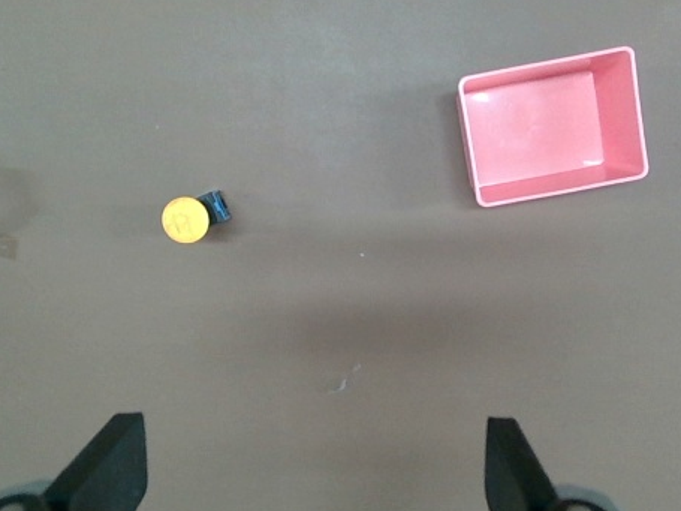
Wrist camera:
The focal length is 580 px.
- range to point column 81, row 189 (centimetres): 56
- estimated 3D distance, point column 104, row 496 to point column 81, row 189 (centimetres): 49
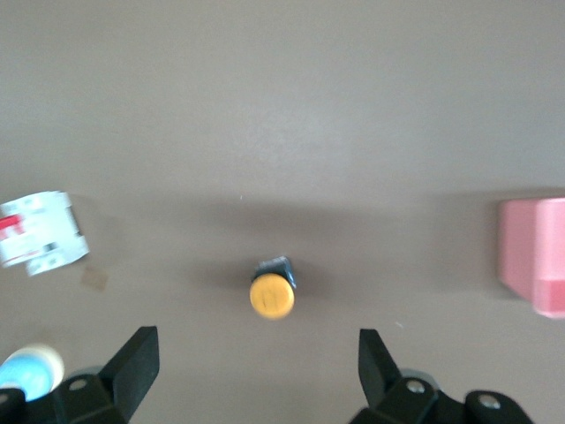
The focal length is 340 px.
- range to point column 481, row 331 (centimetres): 39
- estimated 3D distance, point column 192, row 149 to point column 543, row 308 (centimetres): 38
